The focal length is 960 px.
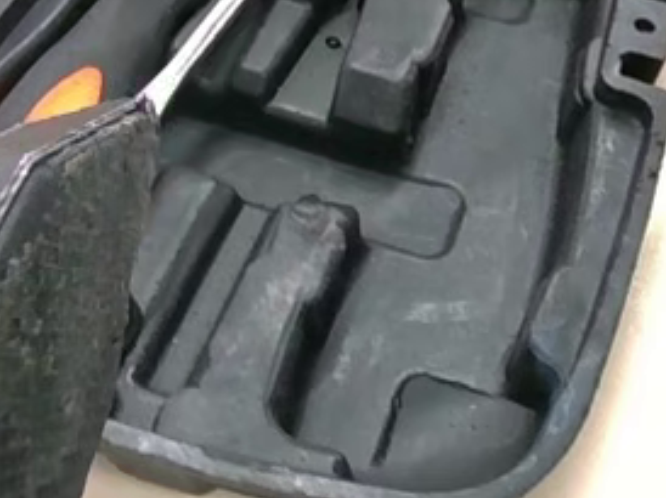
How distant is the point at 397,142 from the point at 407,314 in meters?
0.041

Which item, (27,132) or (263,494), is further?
(263,494)

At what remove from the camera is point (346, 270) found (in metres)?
0.194

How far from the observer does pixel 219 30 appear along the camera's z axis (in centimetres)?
20.5

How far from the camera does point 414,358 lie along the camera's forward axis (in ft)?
0.617

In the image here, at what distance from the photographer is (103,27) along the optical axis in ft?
0.704

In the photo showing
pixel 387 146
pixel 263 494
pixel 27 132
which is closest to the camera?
pixel 27 132

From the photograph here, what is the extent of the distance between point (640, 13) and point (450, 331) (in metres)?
0.087

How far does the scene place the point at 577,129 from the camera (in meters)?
0.211

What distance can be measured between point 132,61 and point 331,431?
92 millimetres

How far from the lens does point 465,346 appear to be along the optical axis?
191 millimetres

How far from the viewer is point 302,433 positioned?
178 mm

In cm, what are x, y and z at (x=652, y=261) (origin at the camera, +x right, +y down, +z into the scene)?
(7.5, 0.3, 21.8)

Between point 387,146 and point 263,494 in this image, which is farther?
point 387,146

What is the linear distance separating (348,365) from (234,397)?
27 mm

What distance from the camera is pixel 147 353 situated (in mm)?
183

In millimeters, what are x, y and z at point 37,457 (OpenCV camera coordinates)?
(-22, 15, 75)

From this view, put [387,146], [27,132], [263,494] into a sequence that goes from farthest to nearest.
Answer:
[387,146], [263,494], [27,132]

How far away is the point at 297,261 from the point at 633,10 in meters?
0.099

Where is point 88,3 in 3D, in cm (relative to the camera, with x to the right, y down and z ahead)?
(-5.6, -5.7, 22.6)

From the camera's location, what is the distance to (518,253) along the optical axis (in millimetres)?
203

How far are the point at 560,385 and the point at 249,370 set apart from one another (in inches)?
2.15
